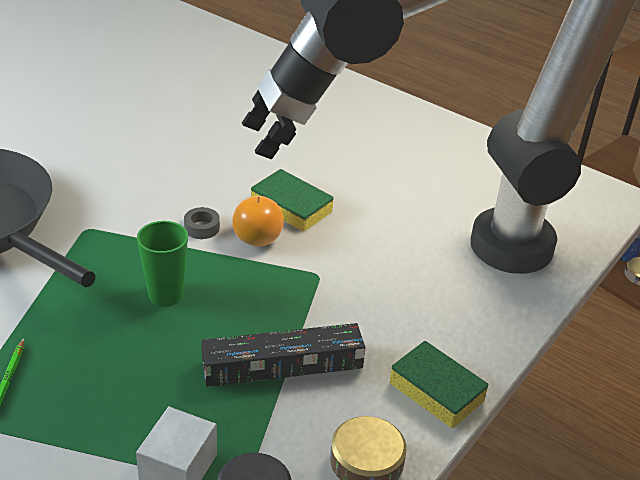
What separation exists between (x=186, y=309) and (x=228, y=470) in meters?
0.368

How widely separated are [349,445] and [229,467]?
0.175m

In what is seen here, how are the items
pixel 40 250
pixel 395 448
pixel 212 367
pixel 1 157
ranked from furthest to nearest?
pixel 1 157 → pixel 40 250 → pixel 212 367 → pixel 395 448

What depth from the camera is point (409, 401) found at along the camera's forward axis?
1.184m

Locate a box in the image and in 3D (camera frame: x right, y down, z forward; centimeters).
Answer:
(177, 448), at (-15.3, 22.4, 103.8)

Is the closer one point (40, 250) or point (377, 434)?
point (377, 434)

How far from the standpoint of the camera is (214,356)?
116.7 centimetres

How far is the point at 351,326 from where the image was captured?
122.1 centimetres

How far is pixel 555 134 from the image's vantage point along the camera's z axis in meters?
1.264

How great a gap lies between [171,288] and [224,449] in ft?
0.823

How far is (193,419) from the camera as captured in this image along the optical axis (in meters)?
1.070

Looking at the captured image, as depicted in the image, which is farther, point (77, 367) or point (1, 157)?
point (1, 157)

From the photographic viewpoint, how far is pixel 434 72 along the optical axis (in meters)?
3.306

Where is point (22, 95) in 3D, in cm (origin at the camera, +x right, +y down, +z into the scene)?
(-51.7, -25.1, 167.7)

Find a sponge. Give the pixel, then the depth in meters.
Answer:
(295, 199), 1.441 meters

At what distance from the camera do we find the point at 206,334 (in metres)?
1.251

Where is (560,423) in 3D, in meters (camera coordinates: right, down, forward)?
(0.529, 0.403, 2.120)

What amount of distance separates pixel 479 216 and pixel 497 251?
0.258 feet

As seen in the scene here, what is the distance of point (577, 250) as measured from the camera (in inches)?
56.40
